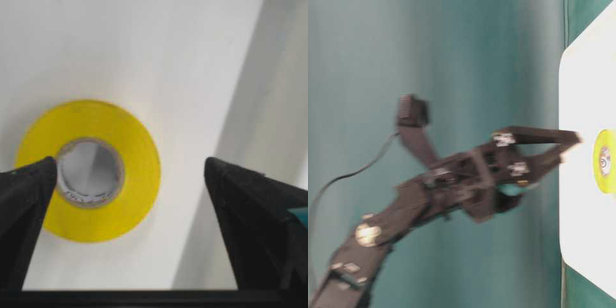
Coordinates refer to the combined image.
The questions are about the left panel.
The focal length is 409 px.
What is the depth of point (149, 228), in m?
0.24
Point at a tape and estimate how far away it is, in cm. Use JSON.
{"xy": [135, 174], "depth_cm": 20.8}
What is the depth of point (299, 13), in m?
0.21
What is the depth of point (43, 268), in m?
0.24
